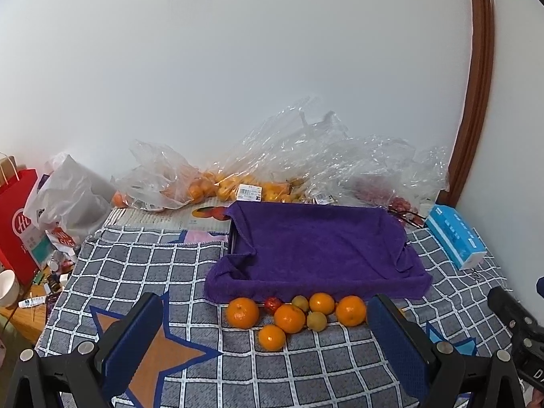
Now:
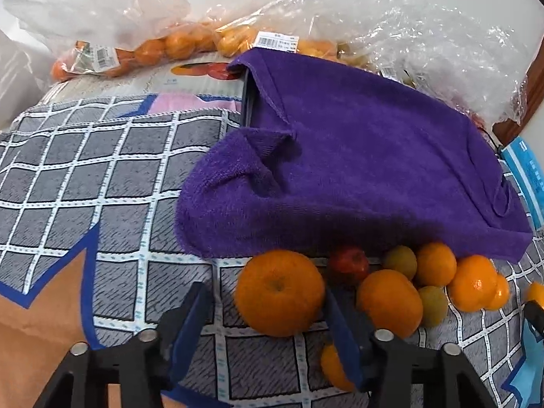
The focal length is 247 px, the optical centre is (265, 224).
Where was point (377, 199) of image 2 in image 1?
[294, 278]
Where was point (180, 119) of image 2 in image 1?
[201, 246]
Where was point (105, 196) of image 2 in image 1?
[170, 280]
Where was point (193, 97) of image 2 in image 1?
[206, 233]
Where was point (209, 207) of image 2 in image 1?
[216, 283]
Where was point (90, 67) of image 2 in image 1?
[144, 207]
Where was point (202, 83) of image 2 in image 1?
[209, 222]
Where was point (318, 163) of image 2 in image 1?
[265, 264]
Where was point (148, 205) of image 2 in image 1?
[191, 284]
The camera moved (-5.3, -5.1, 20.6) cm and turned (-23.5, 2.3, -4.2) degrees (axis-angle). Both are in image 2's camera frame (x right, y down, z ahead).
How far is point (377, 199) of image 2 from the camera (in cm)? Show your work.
Match in image 1: (294, 278)
Lens distortion: too large to triangulate
Estimated depth: about 16.7 cm
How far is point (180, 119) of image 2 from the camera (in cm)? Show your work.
Match in image 1: (201, 246)
Lens distortion: too large to triangulate
Estimated depth: about 18.1 cm
